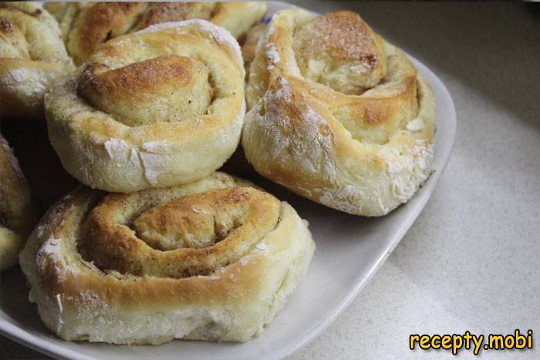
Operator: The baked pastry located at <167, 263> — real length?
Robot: 88 mm
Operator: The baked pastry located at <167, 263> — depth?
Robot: 288 mm
